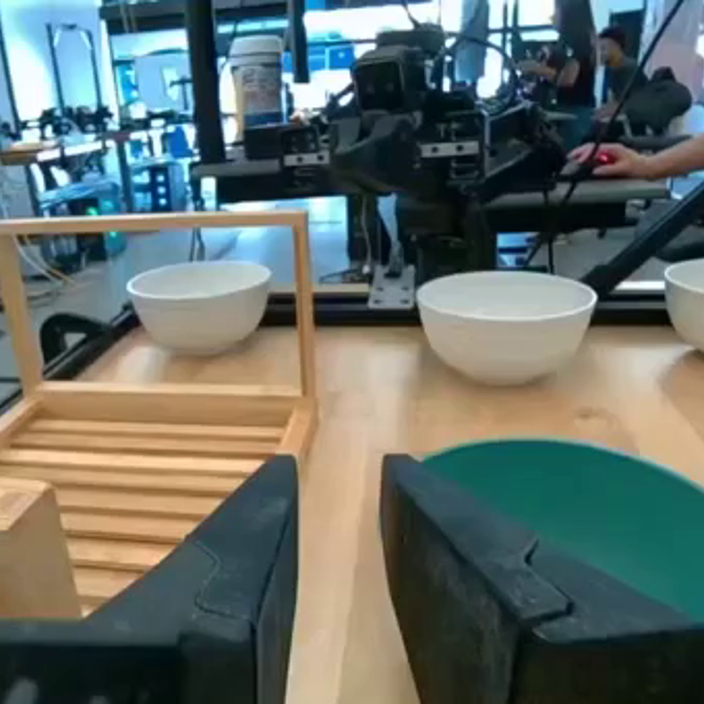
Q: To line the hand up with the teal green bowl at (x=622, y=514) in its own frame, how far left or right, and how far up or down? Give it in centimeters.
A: It's 15 cm right and 12 cm down in the gripper's frame.
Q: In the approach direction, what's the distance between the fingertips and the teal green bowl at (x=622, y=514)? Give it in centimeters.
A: 18 cm from the fingertips.
